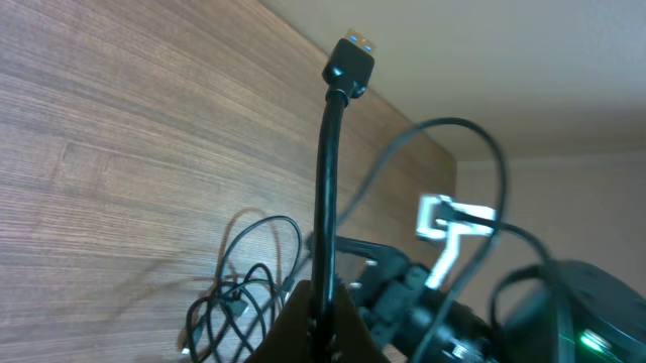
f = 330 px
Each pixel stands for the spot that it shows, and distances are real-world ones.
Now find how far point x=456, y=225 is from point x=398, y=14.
0.356 m
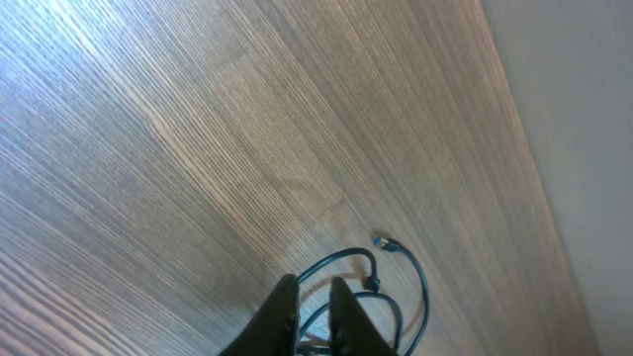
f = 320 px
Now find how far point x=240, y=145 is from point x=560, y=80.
0.380 m
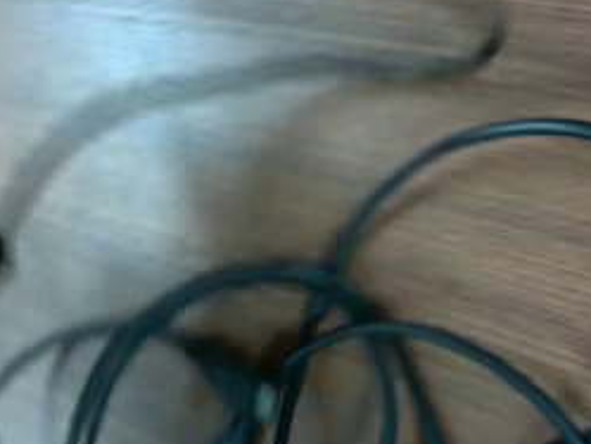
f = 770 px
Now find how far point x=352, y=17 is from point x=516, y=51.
0.065 m
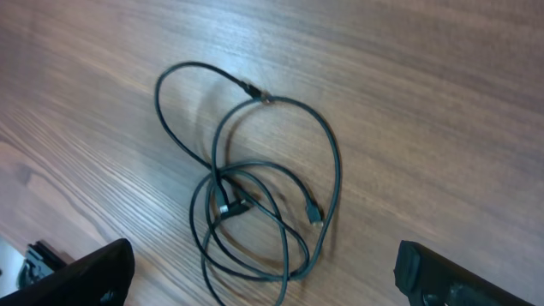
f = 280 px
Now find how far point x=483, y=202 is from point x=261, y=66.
0.280 m
